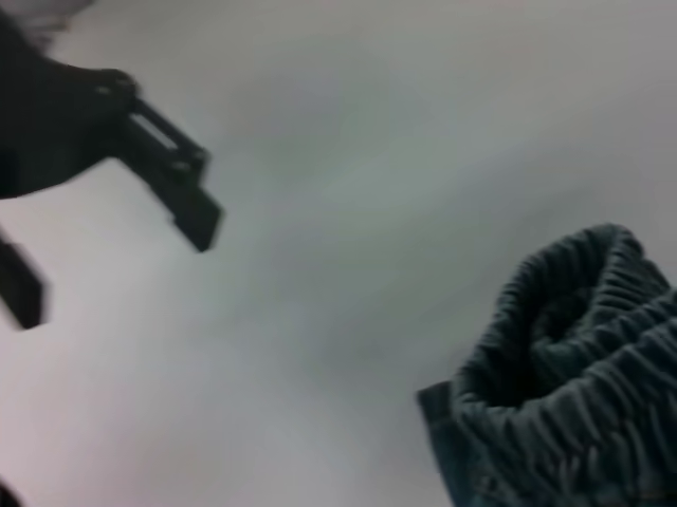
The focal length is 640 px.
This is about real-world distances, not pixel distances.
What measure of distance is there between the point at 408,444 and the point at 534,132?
0.629ft

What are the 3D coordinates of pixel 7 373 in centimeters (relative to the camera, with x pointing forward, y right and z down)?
(41.9, -21.9, 7.7)

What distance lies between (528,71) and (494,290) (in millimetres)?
151

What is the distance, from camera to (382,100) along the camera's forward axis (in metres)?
0.428

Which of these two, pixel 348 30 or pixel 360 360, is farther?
pixel 348 30

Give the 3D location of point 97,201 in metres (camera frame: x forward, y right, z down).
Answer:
(0.474, -0.182, -0.040)

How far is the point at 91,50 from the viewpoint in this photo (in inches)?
22.61

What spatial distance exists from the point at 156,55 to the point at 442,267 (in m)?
0.332

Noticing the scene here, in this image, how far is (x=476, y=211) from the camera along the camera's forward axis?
1.184ft

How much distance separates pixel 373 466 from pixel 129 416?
0.495ft

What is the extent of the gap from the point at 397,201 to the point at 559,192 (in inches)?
3.60

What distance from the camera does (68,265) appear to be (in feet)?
1.477

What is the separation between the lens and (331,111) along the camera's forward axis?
439 millimetres

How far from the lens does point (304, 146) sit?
0.432 metres

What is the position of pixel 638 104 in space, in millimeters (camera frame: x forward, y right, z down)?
(360, 163, -84)

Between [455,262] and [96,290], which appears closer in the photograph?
[455,262]

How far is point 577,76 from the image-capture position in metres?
0.383

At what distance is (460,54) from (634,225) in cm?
16.8

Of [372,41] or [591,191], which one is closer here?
[591,191]

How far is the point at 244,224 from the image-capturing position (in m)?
0.415

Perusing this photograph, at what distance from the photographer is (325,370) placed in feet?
1.132
